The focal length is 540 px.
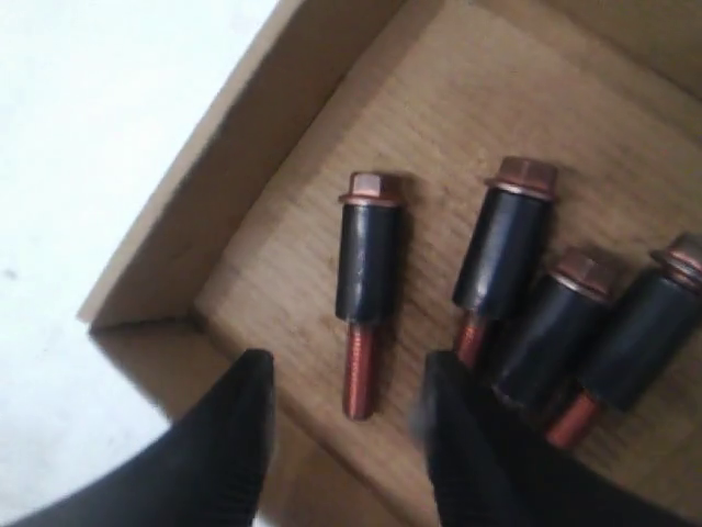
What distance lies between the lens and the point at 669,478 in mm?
153

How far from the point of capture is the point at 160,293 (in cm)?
16.9

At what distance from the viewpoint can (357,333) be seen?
0.166 metres

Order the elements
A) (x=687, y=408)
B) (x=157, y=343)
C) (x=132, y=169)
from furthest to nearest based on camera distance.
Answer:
1. (x=132, y=169)
2. (x=157, y=343)
3. (x=687, y=408)

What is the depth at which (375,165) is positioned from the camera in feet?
0.569

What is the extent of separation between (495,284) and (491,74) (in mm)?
64

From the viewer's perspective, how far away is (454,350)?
0.162m

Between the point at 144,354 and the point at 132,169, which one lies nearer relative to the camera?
the point at 144,354

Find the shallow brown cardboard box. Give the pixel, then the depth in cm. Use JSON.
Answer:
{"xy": [185, 209], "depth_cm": 15.3}

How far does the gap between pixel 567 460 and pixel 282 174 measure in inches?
5.02

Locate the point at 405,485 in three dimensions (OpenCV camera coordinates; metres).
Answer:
(0.016, 0.079, 0.174)

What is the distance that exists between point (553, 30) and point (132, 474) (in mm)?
153

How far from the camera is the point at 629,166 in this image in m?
0.154

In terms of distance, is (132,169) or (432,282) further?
(132,169)

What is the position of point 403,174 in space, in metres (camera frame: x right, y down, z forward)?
(0.015, -0.021, 0.171)

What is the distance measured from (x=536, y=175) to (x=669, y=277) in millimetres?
43

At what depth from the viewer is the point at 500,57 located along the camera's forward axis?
0.162 metres

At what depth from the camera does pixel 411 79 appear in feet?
0.556
